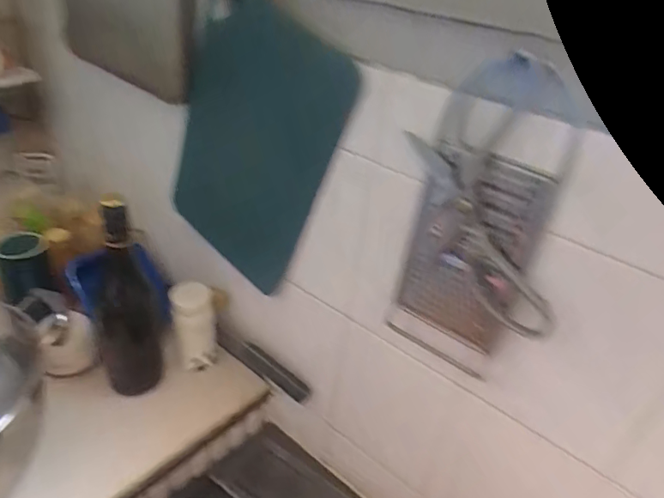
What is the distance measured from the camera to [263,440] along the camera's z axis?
739 millimetres

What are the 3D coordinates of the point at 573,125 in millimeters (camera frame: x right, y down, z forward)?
(181, -92, 366)

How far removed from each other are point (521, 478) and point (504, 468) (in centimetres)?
1.9

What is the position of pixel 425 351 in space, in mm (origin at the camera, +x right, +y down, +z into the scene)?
(100, 111, 529)

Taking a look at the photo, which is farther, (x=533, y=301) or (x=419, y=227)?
(x=419, y=227)

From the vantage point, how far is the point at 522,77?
0.372 m

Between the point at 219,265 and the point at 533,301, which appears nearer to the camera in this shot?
the point at 533,301

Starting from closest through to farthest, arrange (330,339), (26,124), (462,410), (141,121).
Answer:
1. (462,410)
2. (330,339)
3. (141,121)
4. (26,124)

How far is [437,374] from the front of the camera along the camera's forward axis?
541mm

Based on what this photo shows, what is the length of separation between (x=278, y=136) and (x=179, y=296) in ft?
1.029

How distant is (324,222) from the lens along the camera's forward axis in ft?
1.846

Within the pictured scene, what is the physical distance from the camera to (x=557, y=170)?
382 mm

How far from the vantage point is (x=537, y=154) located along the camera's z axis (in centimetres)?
38.7

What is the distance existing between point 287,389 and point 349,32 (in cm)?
46.6

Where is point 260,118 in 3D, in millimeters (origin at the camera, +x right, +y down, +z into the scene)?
(-111, -203, 759)

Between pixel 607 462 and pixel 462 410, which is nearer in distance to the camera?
pixel 607 462

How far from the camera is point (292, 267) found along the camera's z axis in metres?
0.619

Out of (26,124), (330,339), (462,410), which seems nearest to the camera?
(462,410)

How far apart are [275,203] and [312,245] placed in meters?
0.454

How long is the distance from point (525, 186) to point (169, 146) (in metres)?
0.658

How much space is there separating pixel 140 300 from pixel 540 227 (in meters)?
0.546

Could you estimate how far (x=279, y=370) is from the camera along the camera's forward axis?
69.6cm

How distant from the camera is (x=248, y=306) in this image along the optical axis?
67.7 centimetres
